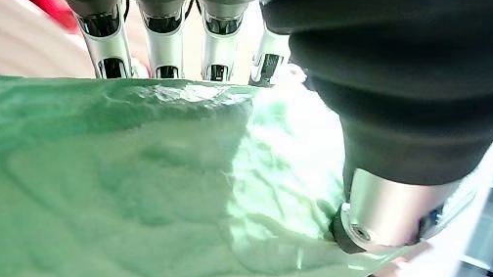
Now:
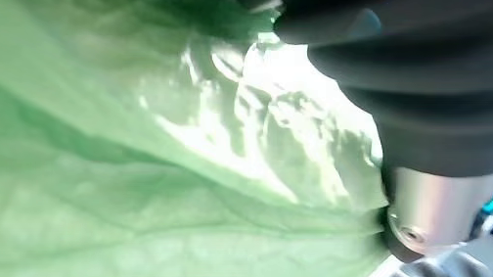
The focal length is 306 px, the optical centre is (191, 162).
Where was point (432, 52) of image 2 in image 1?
on the gripper
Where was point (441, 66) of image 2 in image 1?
on the gripper
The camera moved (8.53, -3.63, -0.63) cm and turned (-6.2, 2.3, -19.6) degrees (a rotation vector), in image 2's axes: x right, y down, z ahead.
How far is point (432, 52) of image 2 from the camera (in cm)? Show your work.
Match in image 1: it moves with the camera, so can't triangulate
Depth by eye ≈ 6.3 cm
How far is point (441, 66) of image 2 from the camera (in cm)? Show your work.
Match in image 1: it moves with the camera, so can't triangulate
Depth by eye ≈ 6.3 cm
